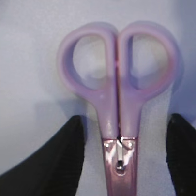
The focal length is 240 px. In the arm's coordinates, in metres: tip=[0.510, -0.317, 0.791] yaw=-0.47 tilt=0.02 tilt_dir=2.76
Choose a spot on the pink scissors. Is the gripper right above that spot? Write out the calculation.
Pink scissors: pixel (118, 85)
Spot straight below the gripper: (124, 121)
Gap right in the image ≈ -0.003 m
Gap up in the image ≈ 0.022 m
Image right, in the arm's axes = (cos(yaw), sin(yaw)) = (cos(-0.47), sin(-0.47)) = (0.892, -0.453)
Image up, in the arm's axes = (-sin(yaw), cos(yaw)) = (0.453, 0.892)
Move = gap right * image right + gap up * image up = -0.003 * (0.892, -0.453) + 0.022 * (0.453, 0.892) = (0.007, 0.021) m
Goal = tip + move = (0.510, -0.317) + (0.007, 0.021) = (0.517, -0.296) m
Length of the move = sqrt(0.007^2 + 0.021^2) = 0.022 m
Lined up (within 0.02 m)? 0.022 >= 0.02, so no
